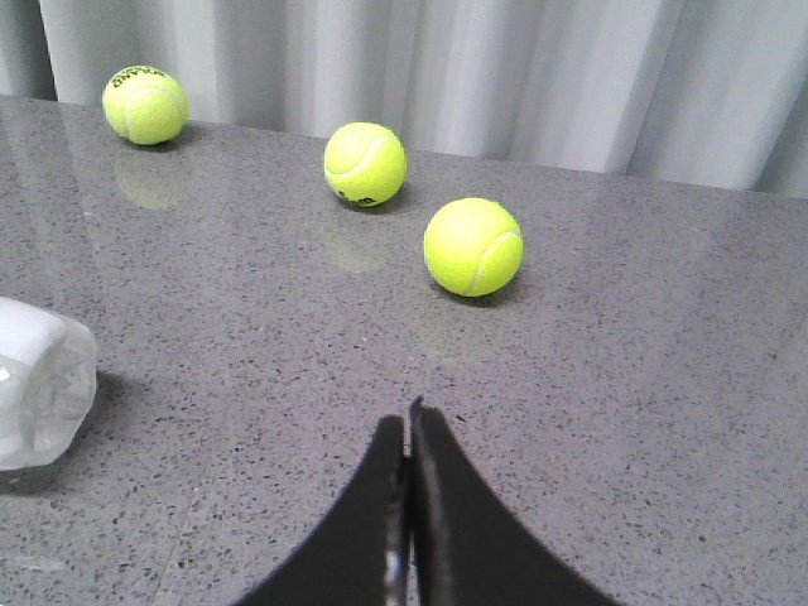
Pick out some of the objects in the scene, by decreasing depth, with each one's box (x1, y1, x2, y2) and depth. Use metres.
yellow tennis ball: [102, 66, 189, 145]; 0.522 m
yellow tennis ball: [323, 122, 408, 207]; 0.479 m
yellow tennis ball: [424, 198, 524, 297]; 0.391 m
white plastic bottle: [0, 297, 97, 470]; 0.272 m

